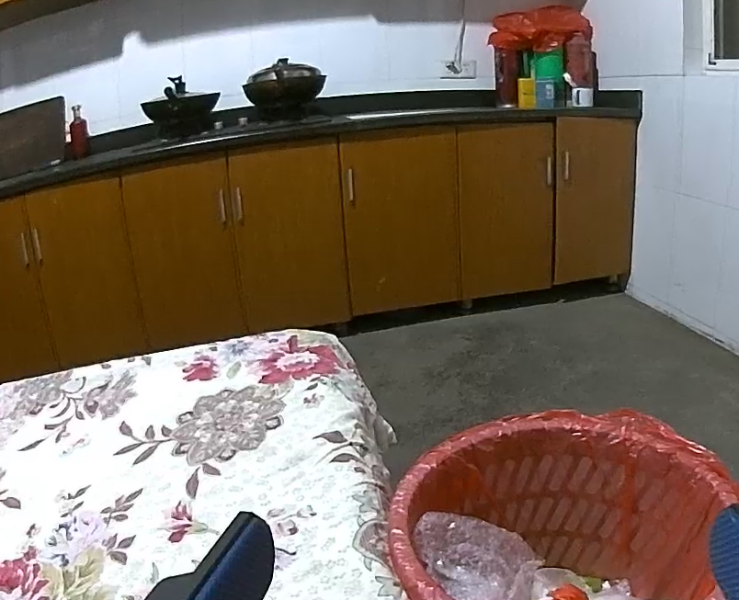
I'd like the distance from the camera to the red basket at x=560, y=495. (in metres) Tell me briefly. Answer: 0.49 metres, roughly.
At what distance from the camera does pixel x=557, y=267 appear in metres? Answer in a sentence. Answer: It's 2.15 metres away.
How far are pixel x=368, y=259 and the red basket at x=560, y=495 from each other in metres? Tell me briefly. Answer: roughly 1.55 metres
